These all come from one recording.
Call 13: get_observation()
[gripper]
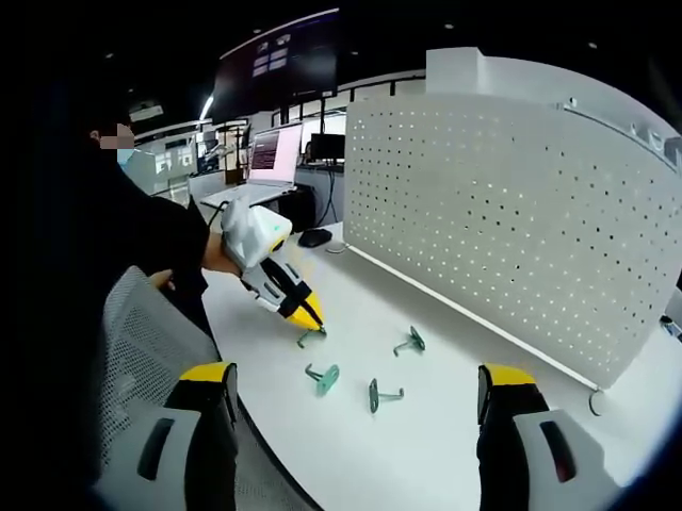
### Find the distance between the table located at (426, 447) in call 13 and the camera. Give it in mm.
172 mm

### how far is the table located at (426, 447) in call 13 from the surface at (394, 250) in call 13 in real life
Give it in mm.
372 mm

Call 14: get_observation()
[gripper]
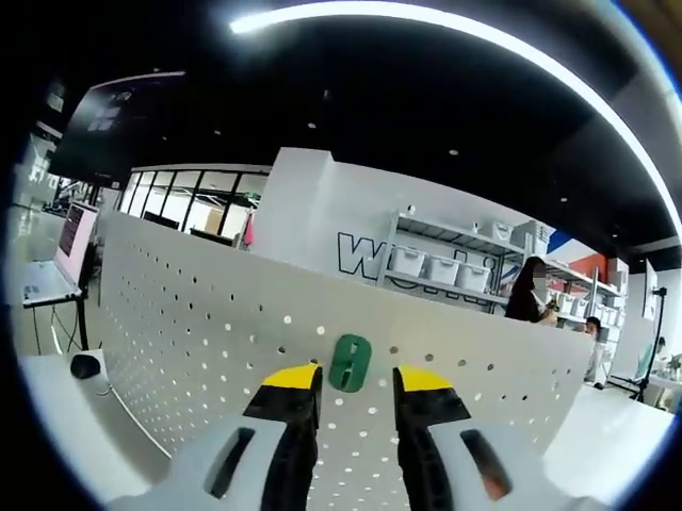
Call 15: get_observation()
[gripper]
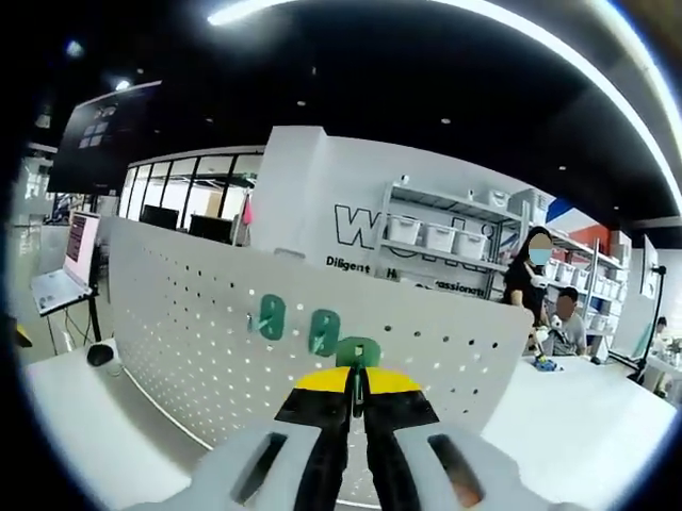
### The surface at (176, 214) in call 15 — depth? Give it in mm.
2222 mm

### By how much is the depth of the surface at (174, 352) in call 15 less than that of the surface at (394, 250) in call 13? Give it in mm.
246 mm

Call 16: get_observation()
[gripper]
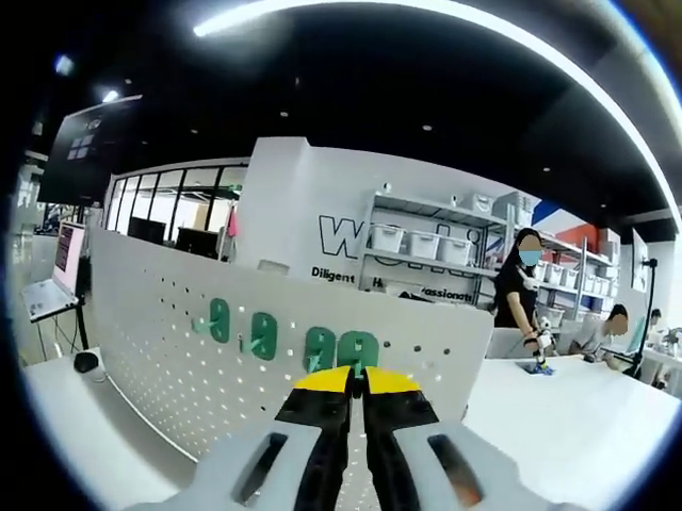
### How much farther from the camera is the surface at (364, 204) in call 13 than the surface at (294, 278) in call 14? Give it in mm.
343 mm

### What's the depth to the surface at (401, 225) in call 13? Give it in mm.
435 mm

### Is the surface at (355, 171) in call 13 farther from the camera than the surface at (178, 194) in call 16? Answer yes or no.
no

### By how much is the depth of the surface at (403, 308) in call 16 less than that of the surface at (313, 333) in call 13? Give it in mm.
162 mm

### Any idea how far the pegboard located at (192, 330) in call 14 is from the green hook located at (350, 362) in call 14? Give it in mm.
149 mm

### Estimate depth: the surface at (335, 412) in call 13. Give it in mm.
217 mm

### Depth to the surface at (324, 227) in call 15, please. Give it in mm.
2694 mm

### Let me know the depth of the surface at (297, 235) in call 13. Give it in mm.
660 mm

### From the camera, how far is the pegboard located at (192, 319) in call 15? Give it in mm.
212 mm

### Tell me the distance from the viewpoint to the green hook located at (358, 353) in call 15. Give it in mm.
120 mm

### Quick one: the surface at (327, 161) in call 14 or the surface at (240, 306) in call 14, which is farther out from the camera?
the surface at (327, 161) in call 14

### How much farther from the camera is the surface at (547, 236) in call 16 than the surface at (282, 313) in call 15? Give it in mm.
1751 mm

